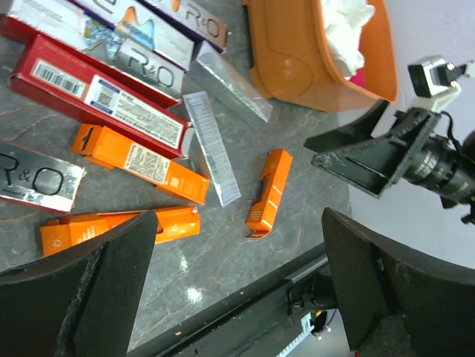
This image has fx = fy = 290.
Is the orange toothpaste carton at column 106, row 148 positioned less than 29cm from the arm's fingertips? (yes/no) yes
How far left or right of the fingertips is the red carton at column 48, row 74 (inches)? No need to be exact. Maybe 7in to the left.
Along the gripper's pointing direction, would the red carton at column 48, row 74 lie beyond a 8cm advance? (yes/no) yes
